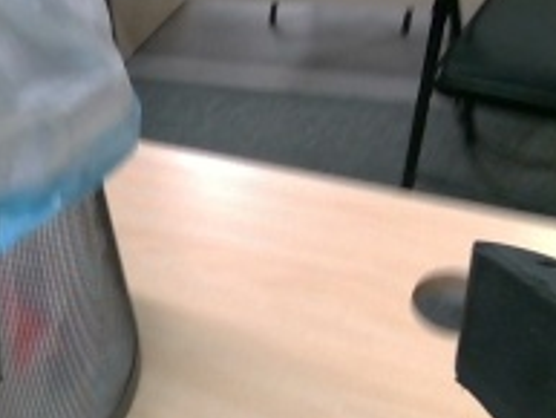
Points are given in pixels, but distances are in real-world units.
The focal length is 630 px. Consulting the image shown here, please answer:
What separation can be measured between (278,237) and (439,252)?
4.19 inches

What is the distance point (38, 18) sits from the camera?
178mm

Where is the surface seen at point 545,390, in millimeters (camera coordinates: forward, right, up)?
(84, 33, -23)

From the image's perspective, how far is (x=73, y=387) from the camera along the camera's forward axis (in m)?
0.31

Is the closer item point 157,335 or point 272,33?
point 157,335

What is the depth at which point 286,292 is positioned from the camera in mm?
414

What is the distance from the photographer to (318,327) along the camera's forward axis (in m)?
0.39

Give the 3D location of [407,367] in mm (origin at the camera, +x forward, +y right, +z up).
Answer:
(368, 71, -90)

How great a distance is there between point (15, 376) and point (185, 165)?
0.893 ft

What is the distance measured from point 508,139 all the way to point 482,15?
486 millimetres

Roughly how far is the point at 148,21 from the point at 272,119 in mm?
741

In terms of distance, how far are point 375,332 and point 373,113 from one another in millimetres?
1389

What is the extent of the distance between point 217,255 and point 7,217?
26.3 centimetres

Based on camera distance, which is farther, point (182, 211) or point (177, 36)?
point (177, 36)

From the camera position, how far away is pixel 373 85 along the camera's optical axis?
71.79 inches

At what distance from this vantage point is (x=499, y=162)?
1498 millimetres

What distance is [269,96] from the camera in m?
1.84

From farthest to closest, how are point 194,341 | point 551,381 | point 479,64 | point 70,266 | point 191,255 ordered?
point 479,64, point 191,255, point 194,341, point 70,266, point 551,381

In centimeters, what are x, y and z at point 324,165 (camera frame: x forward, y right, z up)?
(158.5, 10.6, 10.5)

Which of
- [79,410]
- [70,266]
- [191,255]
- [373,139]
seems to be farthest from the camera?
[373,139]

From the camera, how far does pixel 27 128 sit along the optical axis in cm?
18.0

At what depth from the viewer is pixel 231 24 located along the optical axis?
218.7 cm

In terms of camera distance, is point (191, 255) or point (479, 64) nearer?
point (191, 255)
